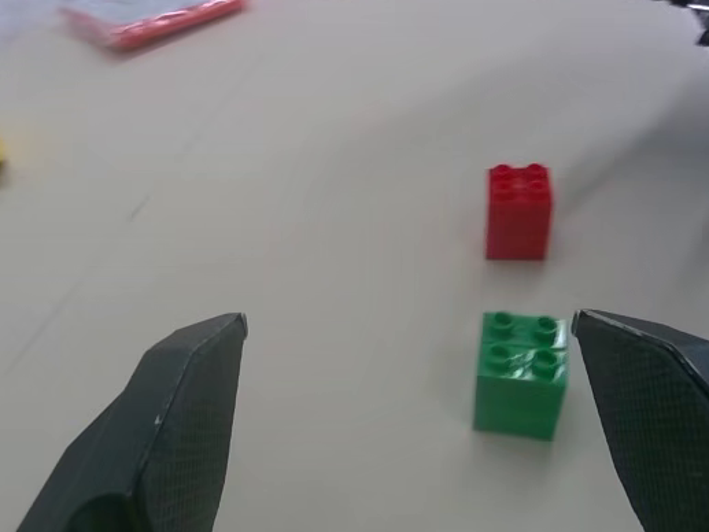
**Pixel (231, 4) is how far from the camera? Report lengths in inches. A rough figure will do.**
about 26 inches

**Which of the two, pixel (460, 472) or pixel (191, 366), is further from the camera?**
pixel (460, 472)

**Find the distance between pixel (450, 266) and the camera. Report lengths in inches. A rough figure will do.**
about 11 inches

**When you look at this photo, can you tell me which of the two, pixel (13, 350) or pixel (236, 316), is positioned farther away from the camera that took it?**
pixel (13, 350)

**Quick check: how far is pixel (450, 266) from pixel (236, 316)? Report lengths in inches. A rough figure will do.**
about 8 inches

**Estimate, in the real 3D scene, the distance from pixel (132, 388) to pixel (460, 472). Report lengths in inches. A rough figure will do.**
about 6 inches

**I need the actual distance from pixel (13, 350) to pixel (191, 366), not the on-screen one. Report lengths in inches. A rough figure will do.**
about 11 inches

